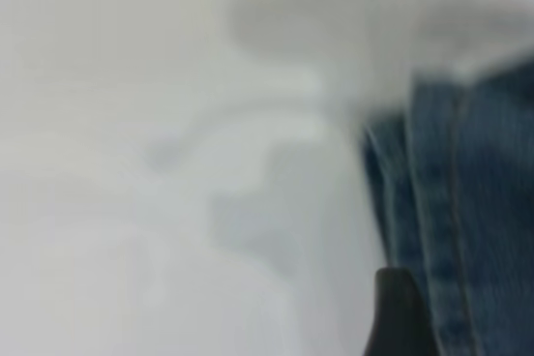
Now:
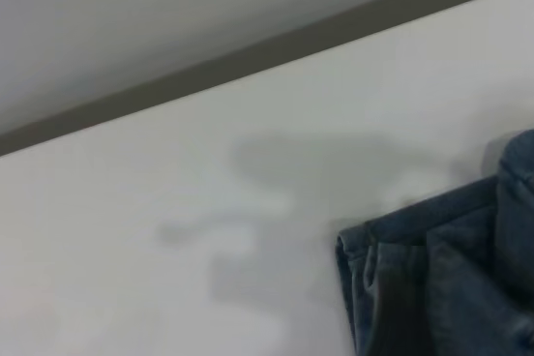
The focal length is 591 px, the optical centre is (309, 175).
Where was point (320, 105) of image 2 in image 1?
out of view
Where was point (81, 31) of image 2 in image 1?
out of view
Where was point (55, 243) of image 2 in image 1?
out of view
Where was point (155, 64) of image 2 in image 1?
out of view
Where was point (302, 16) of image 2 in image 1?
out of view
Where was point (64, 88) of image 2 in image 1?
out of view
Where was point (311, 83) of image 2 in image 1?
out of view
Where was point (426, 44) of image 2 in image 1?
out of view
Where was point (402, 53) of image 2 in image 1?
out of view
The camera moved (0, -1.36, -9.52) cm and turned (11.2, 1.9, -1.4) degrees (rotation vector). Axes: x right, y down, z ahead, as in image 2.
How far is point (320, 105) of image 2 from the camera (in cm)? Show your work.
In image 1: out of view, so can't triangulate
Estimated depth ~ 30.3 cm
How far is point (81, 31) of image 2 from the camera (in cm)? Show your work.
In image 1: out of view, so can't triangulate
Estimated depth ~ 33.4 cm
